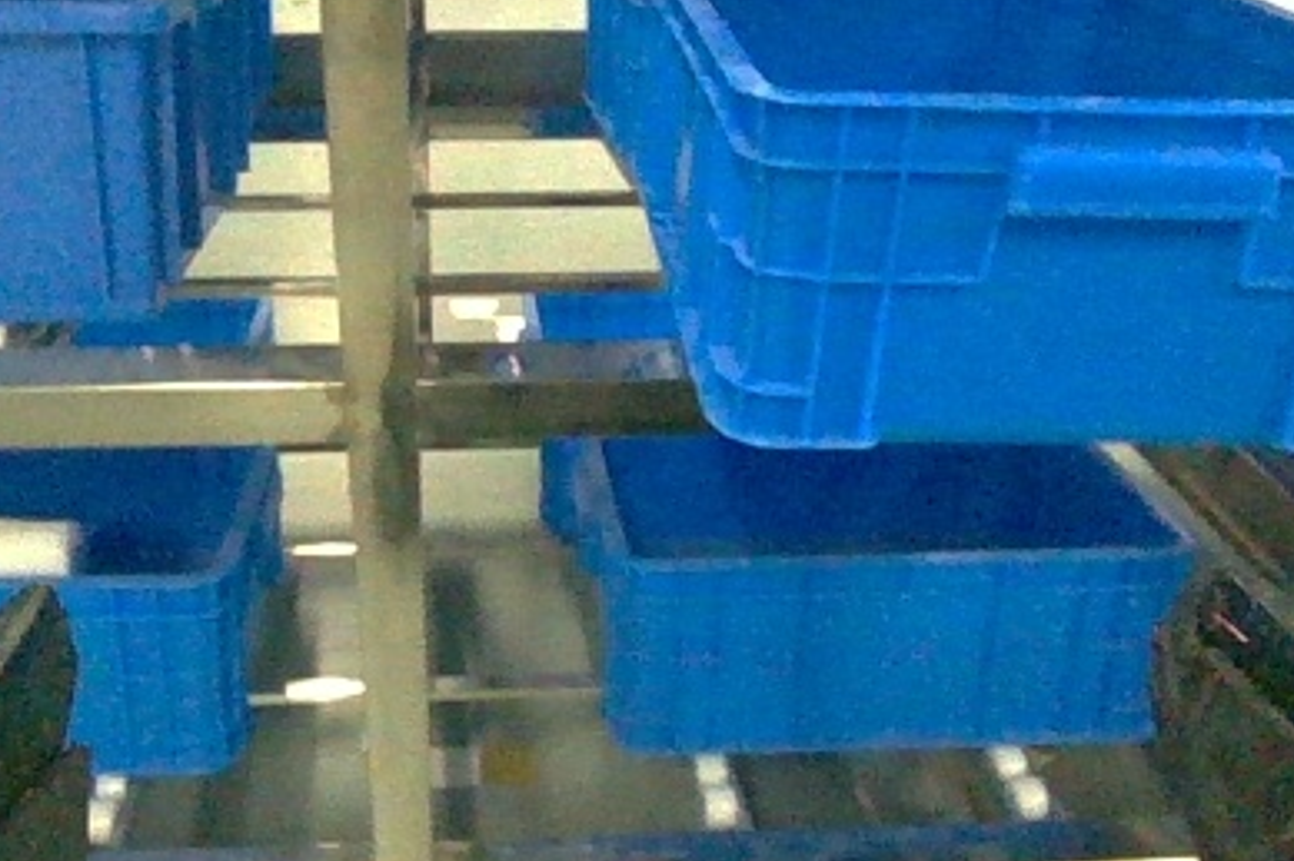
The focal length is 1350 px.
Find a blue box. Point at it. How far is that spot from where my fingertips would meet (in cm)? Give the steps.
Where the fingertips would meet: at (637, 607), depth ~ 10.0 cm
Blue box: at (933, 596), depth ~ 95.4 cm
Forward = object depth - fingertip depth = 95.4 - 10.0 = 85.4 cm
Right of the fingertips ~ 28.3 cm
Down from the fingertips ~ 18.6 cm
Straight-line distance = sqrt(forward**2 + right**2 + down**2) = sqrt(85.4**2 + 28.3**2 + 18.6**2) = 91.9 cm
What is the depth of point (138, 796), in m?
0.987
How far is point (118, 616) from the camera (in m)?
0.922
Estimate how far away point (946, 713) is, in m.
1.007
